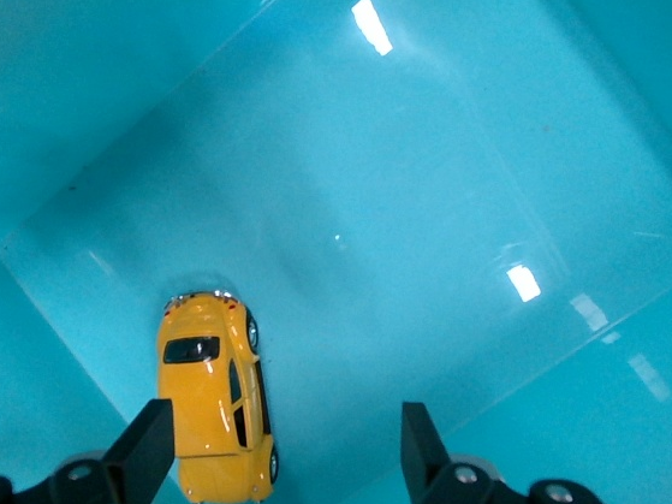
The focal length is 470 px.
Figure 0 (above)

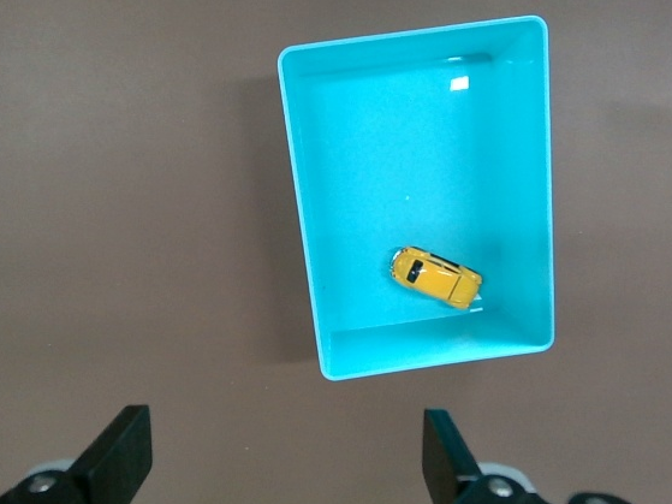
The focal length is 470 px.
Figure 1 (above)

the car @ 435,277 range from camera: 0.53 metres
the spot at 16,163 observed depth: 0.50 metres
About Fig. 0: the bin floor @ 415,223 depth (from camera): 0.22 metres
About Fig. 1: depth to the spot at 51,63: 0.48 metres
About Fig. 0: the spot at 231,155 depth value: 0.23 metres
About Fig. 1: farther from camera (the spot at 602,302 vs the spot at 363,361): the spot at 602,302
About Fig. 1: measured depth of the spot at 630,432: 0.62 metres
